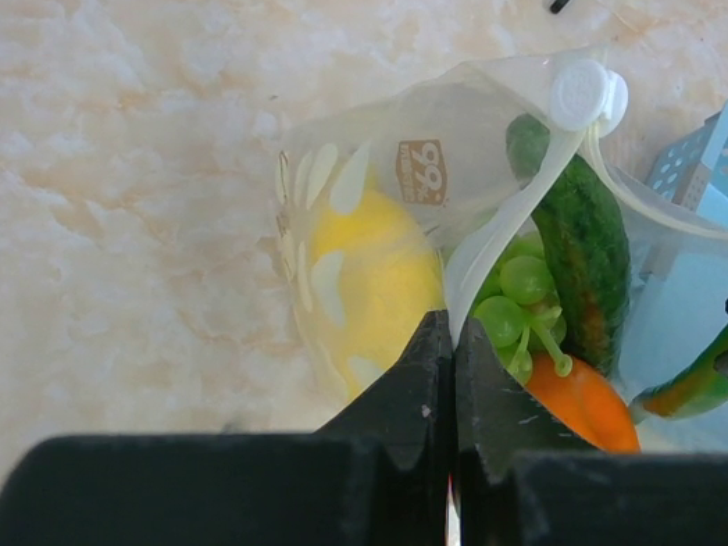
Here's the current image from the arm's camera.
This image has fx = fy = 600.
the spot at pixel (592, 429) depth from viewpoint - 23.0 centimeters
the spot at pixel (178, 61) range from camera - 36.4 centimeters
closer to camera (the spot at pixel (550, 9) vs the spot at pixel (348, 446)) - the spot at pixel (348, 446)
depth to the spot at pixel (284, 20) - 38.1 centimeters
depth of the spot at pixel (692, 61) - 44.7 centimeters
camera-to-spot at pixel (242, 332) distance - 35.2 centimeters
